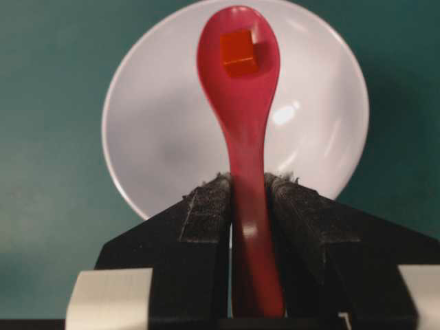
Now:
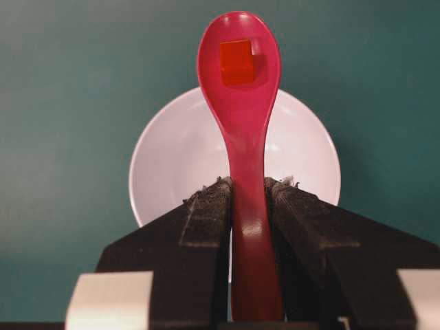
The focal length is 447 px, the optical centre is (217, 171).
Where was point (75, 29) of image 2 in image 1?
out of view
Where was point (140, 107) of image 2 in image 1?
[119, 59]
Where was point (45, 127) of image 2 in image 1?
[16, 100]
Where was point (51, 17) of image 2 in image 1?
out of view
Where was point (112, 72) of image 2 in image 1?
[83, 25]
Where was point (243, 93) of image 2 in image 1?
moved
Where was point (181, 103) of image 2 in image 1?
[155, 37]
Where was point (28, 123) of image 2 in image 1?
out of view
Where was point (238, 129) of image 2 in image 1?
moved
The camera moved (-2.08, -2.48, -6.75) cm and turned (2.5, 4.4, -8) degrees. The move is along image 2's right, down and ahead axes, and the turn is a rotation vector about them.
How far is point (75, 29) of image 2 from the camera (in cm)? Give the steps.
In image 1: out of view, so can't triangulate
Depth ≈ 45.6 cm
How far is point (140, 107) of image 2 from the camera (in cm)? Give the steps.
In image 1: (119, 59)
Lens distortion: small
Corrected for the turn = (119, 59) rotated by (-2.5, -4.4, 8) degrees = (99, 63)
Shift in y = 63 − 107 = -44 px
Pixels from centre = 63 − 171 = -108 px
Depth = (focal length × move down − pixels from centre × move ahead) / shift = (447 × (-2.48) − (-108) × (-6.75)) / (-44) = (-1108.56 − 729) / (-44) = -1837.56 / (-44) = 41.8 cm
